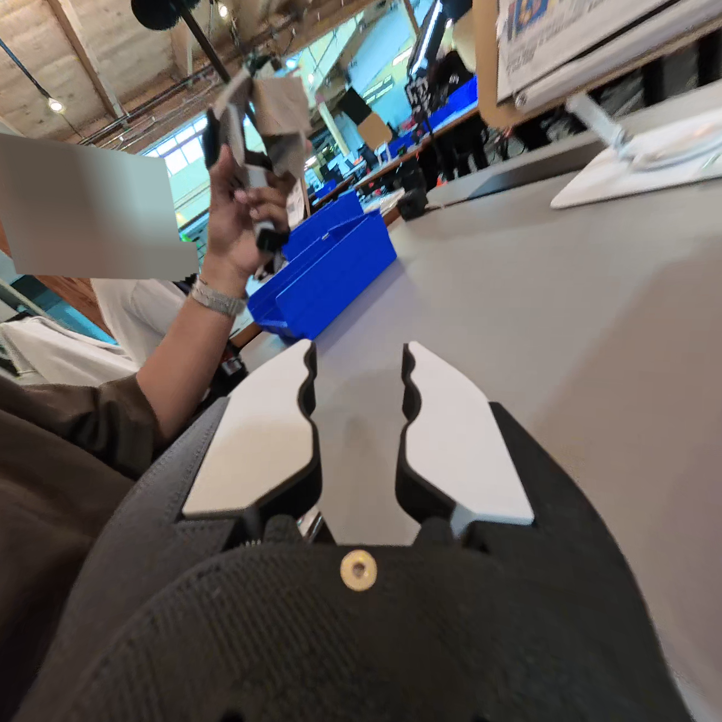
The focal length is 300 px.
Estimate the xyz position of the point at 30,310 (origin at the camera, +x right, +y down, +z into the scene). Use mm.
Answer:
(-4488, -687, 4115)

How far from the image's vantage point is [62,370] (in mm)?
864

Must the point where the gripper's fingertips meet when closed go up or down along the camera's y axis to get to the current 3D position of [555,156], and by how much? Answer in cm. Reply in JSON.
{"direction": "up", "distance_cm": 37.3}

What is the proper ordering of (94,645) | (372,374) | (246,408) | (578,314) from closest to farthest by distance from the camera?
(94,645) → (246,408) → (578,314) → (372,374)

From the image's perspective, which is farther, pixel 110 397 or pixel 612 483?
pixel 110 397

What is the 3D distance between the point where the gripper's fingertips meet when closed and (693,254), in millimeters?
288

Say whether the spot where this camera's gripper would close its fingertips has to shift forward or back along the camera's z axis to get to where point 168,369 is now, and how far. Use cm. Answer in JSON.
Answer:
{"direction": "forward", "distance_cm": 25.8}

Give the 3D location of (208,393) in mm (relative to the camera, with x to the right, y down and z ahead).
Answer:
(-445, 96, 887)

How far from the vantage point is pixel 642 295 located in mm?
237

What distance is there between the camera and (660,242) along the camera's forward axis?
0.875 feet

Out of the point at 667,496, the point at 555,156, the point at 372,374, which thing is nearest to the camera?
the point at 667,496

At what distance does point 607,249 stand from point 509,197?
0.299 meters

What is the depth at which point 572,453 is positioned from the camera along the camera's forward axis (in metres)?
0.183

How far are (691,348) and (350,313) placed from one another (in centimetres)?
43.9

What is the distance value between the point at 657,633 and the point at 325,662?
158mm

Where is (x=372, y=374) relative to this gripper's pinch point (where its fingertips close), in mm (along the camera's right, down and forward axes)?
(14, 23, 221)

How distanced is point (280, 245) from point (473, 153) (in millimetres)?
2548

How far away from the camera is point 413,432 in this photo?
0.083m

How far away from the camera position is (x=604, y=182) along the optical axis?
387mm

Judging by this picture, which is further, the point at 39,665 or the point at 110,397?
the point at 110,397

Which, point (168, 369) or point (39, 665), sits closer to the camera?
point (39, 665)

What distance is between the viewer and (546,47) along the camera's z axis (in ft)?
1.018

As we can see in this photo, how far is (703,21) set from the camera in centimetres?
22.9

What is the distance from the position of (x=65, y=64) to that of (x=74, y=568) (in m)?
5.792

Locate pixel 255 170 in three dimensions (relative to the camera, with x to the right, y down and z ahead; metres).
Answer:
(-0.120, -0.215, 0.343)

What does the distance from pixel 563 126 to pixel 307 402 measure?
3.054 meters

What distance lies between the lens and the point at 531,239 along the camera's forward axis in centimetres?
39.2
